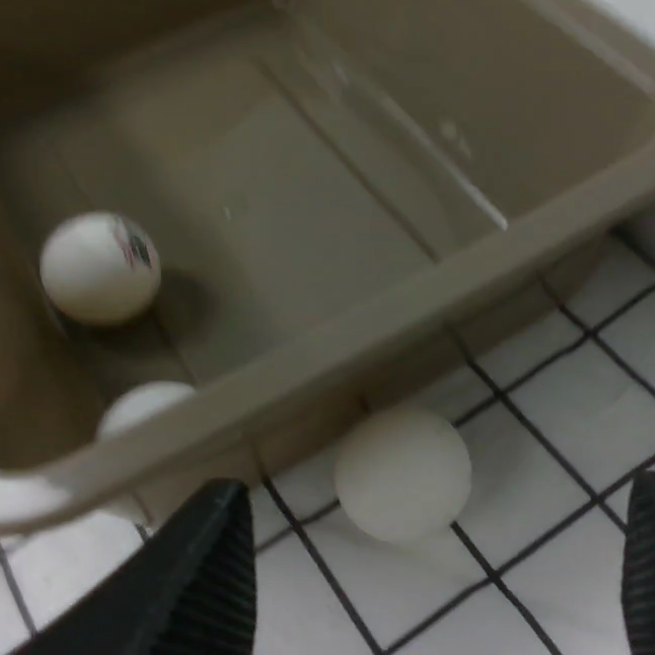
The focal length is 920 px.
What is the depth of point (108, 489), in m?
0.203
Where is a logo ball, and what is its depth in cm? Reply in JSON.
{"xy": [98, 268], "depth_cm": 31.6}
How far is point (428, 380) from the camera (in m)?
0.312
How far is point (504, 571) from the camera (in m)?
0.275
